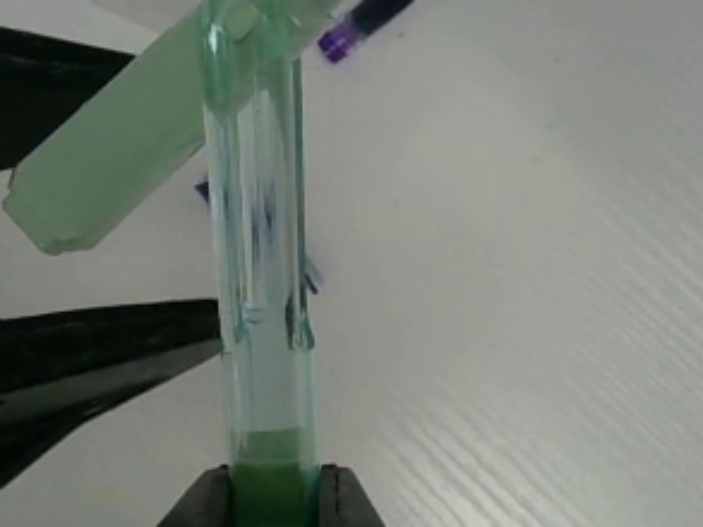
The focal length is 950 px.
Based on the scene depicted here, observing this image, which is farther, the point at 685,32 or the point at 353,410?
the point at 353,410

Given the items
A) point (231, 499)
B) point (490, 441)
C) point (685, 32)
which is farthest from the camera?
point (490, 441)

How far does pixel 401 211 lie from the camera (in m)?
0.28

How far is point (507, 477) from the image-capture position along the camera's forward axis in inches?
11.12

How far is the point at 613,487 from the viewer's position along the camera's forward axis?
0.27 metres

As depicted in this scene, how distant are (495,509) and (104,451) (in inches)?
5.43

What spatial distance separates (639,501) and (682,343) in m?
0.05

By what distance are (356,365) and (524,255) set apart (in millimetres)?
62

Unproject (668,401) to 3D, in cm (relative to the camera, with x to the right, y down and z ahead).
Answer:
(8.8, 3.9, 26.6)

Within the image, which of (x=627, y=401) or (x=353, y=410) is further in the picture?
(x=353, y=410)

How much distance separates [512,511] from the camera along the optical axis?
11.15 inches

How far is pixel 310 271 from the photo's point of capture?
0.961 ft

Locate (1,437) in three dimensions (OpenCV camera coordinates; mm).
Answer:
(-54, 27, 142)

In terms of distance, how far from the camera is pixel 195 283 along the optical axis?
307mm

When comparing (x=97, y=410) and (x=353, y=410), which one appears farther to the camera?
(x=353, y=410)

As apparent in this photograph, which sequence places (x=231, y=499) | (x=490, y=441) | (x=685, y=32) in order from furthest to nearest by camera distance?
(x=490, y=441), (x=685, y=32), (x=231, y=499)

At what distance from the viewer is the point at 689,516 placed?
0.27 metres

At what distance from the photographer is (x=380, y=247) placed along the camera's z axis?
28.7cm

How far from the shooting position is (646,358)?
0.27m

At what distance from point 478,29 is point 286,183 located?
0.505 feet

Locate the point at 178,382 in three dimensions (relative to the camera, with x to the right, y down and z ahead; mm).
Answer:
(-58, 40, 314)

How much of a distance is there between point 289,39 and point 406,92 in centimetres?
15.3
